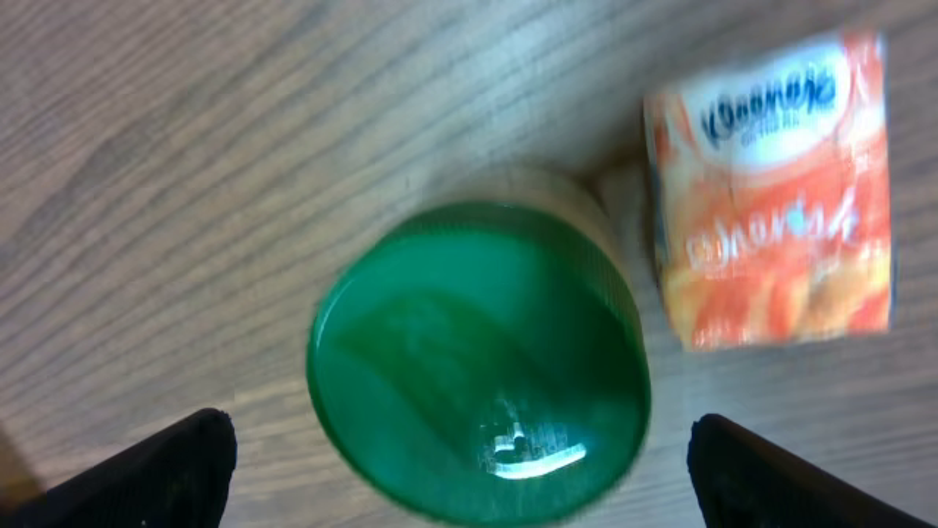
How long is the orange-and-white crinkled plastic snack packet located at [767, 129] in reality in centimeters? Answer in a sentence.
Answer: The length of the orange-and-white crinkled plastic snack packet located at [767, 129] is about 7.4cm.
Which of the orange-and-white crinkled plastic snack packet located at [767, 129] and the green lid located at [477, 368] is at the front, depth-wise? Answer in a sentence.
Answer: Out of the orange-and-white crinkled plastic snack packet located at [767, 129] and the green lid located at [477, 368], closest to the camera is the green lid.
